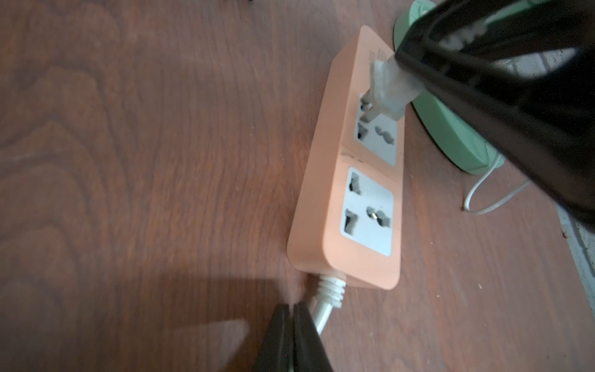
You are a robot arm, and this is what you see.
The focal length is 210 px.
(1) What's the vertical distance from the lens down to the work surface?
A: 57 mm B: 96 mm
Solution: B
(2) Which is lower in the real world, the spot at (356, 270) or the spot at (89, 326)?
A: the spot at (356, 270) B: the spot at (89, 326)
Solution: B
